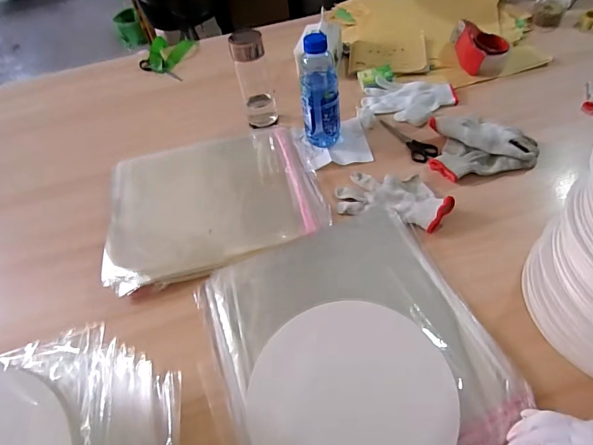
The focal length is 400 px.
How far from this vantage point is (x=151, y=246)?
65.3cm

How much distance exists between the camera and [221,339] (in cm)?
54.4

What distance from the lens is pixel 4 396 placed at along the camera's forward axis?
363 millimetres

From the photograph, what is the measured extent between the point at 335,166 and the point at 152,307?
0.398m

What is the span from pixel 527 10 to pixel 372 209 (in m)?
0.824

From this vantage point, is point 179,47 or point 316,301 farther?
point 179,47

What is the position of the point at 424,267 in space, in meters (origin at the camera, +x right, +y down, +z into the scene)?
(0.184, 0.065, 0.564)

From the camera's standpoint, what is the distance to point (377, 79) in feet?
2.851

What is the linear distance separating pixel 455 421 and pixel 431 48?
84.0cm

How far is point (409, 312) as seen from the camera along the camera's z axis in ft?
1.772

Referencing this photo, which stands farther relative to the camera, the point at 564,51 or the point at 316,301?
the point at 564,51

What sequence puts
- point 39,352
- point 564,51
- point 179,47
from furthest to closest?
point 179,47, point 564,51, point 39,352

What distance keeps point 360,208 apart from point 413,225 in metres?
0.092

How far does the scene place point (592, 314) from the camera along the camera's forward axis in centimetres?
40.9

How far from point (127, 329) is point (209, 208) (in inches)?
9.09

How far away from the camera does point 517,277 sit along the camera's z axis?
54.5 cm

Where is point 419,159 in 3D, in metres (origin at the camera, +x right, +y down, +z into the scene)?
(0.227, -0.117, 0.730)

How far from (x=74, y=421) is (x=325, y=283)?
1.129 ft

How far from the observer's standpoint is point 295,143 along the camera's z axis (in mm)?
791

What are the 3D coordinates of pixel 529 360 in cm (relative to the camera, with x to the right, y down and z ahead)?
(28.6, 16.8, 47.7)

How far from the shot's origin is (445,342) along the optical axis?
501 millimetres

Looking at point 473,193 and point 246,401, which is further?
point 473,193

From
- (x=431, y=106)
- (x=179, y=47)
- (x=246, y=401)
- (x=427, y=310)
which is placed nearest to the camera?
(x=246, y=401)
